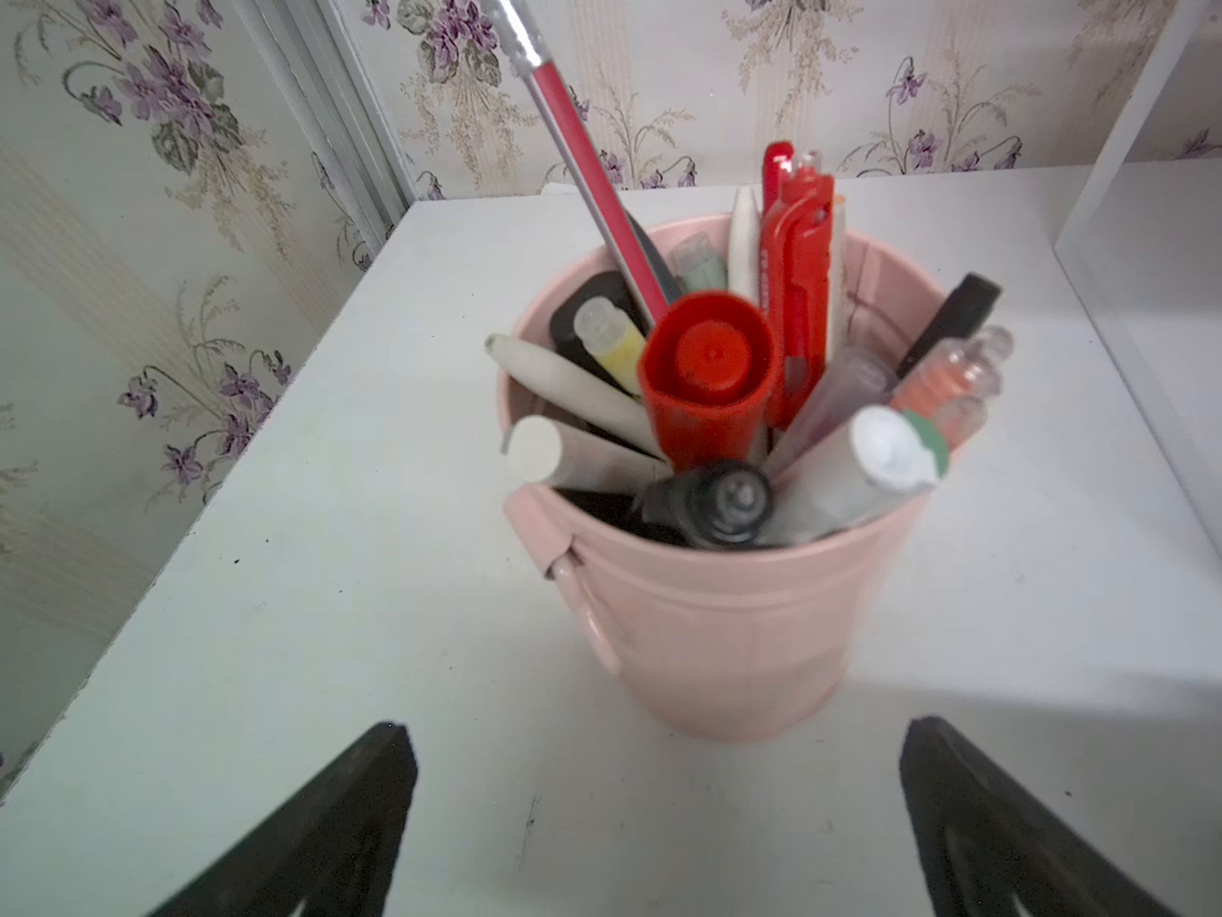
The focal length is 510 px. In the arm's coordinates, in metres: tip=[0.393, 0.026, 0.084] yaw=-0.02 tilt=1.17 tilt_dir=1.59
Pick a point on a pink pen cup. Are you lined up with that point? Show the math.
Pink pen cup: pixel (728, 620)
Going straight down, the gripper lands at: (685, 809)
Error right in the picture ≈ 0.014 m
Error up in the picture ≈ 0.014 m
Picture right, in the arm's axes = (cos(yaw), sin(yaw)) = (cos(-0.02), sin(-0.02)) = (1.000, -0.020)
Picture up, in the arm's axes = (-sin(yaw), cos(yaw)) = (0.020, 1.000)
Move = error right × picture right + error up × picture up = 0.014 × (1.000, -0.020) + 0.014 × (0.020, 1.000) = (0.014, 0.014) m
Goal = tip + move = (0.393, 0.026) + (0.014, 0.014) = (0.407, 0.040) m
Length of the move = √(0.014² + 0.014²) = 0.01980 m
Lined up (within 0.02 m)? 0.01980 < 0.02, so yes
